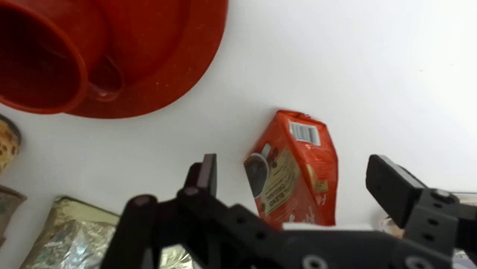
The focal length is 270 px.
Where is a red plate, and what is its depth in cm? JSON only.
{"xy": [168, 31], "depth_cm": 25.5}
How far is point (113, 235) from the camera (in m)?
0.089
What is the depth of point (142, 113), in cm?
31.4
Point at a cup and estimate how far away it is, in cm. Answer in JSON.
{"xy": [58, 69], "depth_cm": 24.8}
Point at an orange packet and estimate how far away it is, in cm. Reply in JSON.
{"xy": [290, 163], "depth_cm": 27.6}
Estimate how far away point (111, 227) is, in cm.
42.9
